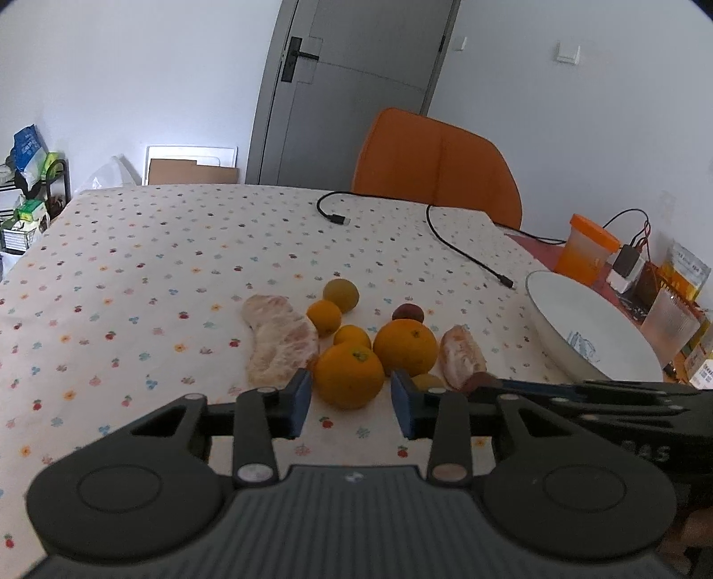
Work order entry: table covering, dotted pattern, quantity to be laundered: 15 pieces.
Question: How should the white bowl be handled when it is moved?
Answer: It should be gripped gently by the rim and kept level so that it does not tip or strike the table.

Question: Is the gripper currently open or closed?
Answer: It is open.

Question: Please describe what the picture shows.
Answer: A black robotic gripper is positioned before a group of round fruits and other small items on a table with a dotted covering, with a white bowl, an orange chair and a grey door also in view.

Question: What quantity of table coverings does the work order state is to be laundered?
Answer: 15 pieces

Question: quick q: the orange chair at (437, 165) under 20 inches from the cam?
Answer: Nope

